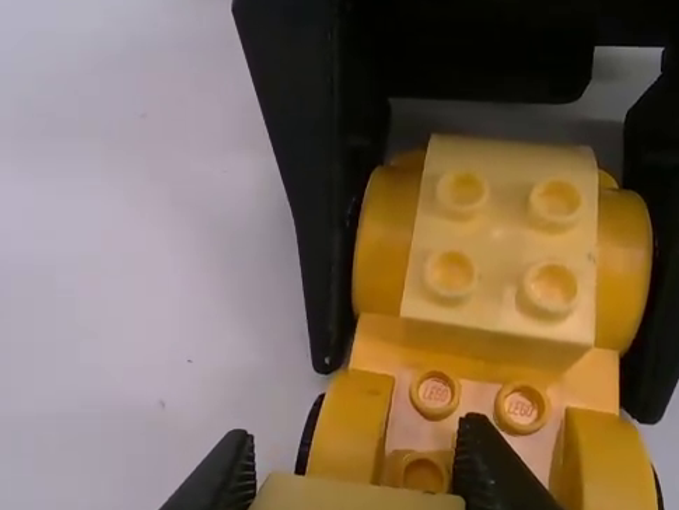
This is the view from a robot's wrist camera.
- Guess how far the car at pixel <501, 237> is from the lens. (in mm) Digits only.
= 98
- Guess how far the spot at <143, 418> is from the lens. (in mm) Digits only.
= 131
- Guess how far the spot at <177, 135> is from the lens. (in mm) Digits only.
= 167
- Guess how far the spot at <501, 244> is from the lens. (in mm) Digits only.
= 97
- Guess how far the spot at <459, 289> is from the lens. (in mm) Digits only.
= 93
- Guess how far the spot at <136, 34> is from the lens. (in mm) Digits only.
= 189
